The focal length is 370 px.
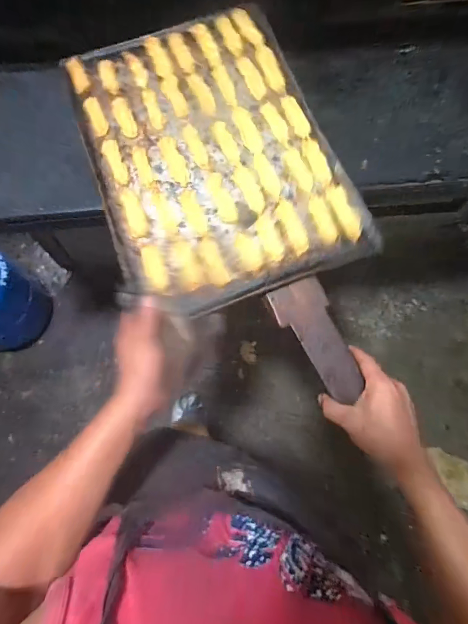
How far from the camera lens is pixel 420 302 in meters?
1.45

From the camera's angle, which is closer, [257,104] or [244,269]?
[244,269]

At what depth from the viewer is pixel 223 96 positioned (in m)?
0.52

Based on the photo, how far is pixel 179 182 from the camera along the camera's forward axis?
50.0 centimetres

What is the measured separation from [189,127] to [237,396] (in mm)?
955

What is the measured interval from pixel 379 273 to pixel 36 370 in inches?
52.65

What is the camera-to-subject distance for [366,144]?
59.6 centimetres

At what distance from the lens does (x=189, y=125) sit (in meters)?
0.52

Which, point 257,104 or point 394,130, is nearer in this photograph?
point 257,104

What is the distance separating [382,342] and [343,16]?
1.05 metres

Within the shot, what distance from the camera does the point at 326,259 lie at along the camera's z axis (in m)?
0.49

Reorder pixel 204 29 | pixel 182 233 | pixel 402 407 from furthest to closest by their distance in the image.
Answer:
pixel 204 29, pixel 182 233, pixel 402 407

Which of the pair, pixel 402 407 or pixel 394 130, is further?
pixel 394 130

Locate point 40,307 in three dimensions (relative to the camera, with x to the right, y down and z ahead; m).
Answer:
(-0.685, -0.024, 1.239)

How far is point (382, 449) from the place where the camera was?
0.42 m

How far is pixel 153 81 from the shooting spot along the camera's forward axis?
20.40 inches

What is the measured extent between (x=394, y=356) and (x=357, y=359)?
3.869 feet

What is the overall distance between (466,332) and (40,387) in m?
1.55

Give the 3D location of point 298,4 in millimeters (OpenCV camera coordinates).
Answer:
(157, -759, 846)

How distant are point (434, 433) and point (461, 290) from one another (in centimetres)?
53.6

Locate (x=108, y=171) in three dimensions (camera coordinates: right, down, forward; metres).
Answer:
(-0.178, -0.200, 0.486)

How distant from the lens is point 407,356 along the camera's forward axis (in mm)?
1509

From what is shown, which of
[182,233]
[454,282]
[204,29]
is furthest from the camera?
[454,282]
